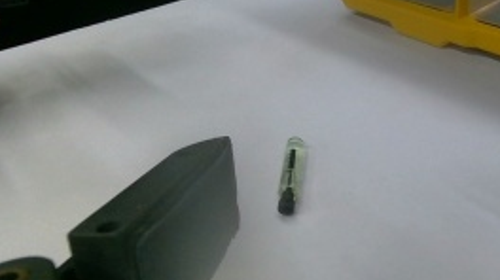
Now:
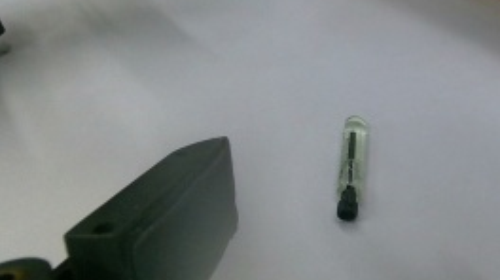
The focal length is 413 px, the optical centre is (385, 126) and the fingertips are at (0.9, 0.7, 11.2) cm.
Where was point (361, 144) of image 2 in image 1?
[300, 158]
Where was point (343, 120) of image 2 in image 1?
[285, 141]
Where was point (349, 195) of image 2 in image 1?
[288, 195]
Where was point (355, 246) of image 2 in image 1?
[293, 235]
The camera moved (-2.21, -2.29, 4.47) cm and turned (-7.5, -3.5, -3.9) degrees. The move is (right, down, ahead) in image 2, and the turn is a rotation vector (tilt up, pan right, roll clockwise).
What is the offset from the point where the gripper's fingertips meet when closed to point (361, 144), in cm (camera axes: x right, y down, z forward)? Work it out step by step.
Match in image 1: (300, 158)
Lens distortion: small
With the camera's turn undone = (300, 158) rotated by (7.5, 3.5, 3.9) degrees = (326, 99)
Parallax in y = 99 − 144 = -45 px
Pixels from centre = 99 − 126 = -27 px
Depth = (focal length × move down − pixels from centre × move ahead) / parallax = (413 × (-2.29) − (-27) × 4.47) / (-45) = (-945.77 − (-120.69)) / (-45) = -825.08 / (-45) = 18.3 cm
Right of the camera = (x − centre x) × depth / focal length = (361 − 385) × 18.3 / 413 = -1.1 cm
Down from the camera = (y − centre y) × depth / focal length = (144 − 126) × 18.3 / 413 = 0.8 cm
From the fingertips = (right, down, depth) − fingertips = (-1.1, 0.8, 18.3) − (0.9, 0.7, 11.2) = (-2.0, 0.1, 7.1) cm
Would the fingertips close on that exact spot? no
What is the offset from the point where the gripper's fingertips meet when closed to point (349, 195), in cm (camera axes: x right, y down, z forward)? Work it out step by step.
Match in image 1: (288, 195)
Lens distortion: small
With the camera's turn undone = (288, 195) rotated by (7.5, 3.5, 3.9) degrees = (313, 134)
Parallax in y = 134 − 195 = -61 px
Pixels from centre = 134 − 126 = 8 px
Depth = (focal length × move down − pixels from centre × move ahead) / parallax = (413 × (-2.29) − 8 × 4.47) / (-61) = (-945.77 − 35.76) / (-61) = -981.53 / (-61) = 16.1 cm
Right of the camera = (x − centre x) × depth / focal length = (349 − 385) × 16.1 / 413 = -1.4 cm
Down from the camera = (y − centre y) × depth / focal length = (195 − 126) × 16.1 / 413 = 2.7 cm
From the fingertips = (right, down, depth) − fingertips = (-1.4, 2.7, 16.1) − (0.9, 0.7, 11.2) = (-2.3, 2.0, 4.9) cm
Would the fingertips close on that exact spot? no
